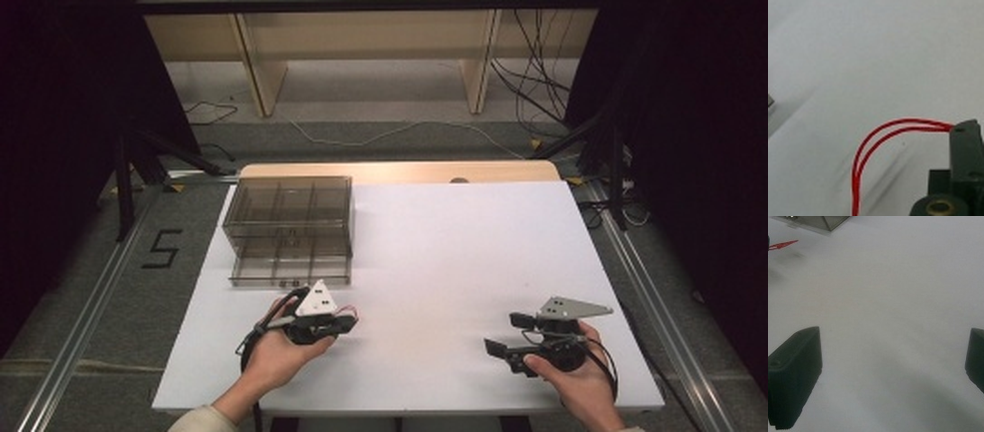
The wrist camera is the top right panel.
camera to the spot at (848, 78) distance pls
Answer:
Roughly 180 millimetres.
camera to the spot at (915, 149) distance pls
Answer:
Roughly 154 millimetres.
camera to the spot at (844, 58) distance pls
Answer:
Roughly 187 millimetres.
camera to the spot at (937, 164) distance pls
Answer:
Roughly 148 millimetres.
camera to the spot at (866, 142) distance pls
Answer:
Roughly 160 millimetres.
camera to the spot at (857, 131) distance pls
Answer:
Roughly 164 millimetres.
